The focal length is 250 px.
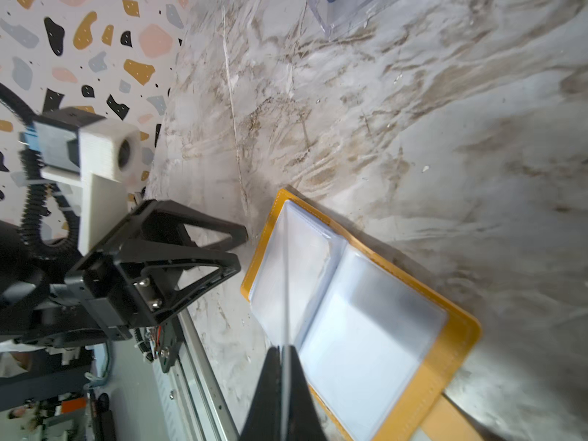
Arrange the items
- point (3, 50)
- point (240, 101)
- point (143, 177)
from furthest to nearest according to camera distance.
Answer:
point (143, 177) > point (3, 50) > point (240, 101)

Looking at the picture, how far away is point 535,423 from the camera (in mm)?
105

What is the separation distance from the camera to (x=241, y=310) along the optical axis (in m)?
0.25

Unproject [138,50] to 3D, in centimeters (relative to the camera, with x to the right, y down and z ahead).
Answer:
(-31.1, -31.7, 47.5)

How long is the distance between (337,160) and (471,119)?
7.9cm

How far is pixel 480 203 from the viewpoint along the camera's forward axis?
4.87 inches

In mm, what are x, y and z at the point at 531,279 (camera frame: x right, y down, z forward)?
(99, 23, 110)

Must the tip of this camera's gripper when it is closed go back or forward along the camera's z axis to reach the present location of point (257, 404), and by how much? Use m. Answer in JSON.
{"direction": "back", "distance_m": 0.028}

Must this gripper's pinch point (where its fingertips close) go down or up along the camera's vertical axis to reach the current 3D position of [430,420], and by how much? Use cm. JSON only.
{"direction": "down", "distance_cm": 4.3}

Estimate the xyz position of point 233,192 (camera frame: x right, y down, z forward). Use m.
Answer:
(-0.070, -0.030, 0.279)

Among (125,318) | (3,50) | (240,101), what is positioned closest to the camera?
(125,318)

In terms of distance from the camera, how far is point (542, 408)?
4.11 inches

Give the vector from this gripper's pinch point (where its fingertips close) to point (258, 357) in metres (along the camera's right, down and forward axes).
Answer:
(-0.027, 0.066, 0.129)

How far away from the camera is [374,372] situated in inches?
5.68

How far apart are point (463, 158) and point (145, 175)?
64.1cm

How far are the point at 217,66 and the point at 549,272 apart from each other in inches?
15.12

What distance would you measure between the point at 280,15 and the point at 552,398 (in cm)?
31.9

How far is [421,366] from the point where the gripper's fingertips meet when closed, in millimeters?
80

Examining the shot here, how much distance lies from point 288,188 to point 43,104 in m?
0.54

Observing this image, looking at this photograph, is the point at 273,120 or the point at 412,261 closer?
the point at 412,261

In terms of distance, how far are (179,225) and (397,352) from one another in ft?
0.60

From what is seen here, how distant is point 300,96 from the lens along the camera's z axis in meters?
0.22

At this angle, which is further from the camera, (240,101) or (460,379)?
(240,101)

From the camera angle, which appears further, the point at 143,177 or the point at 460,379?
the point at 143,177

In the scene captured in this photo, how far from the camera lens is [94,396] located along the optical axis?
55.1 centimetres

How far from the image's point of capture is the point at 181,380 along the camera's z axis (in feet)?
1.06

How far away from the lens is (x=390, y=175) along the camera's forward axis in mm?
155
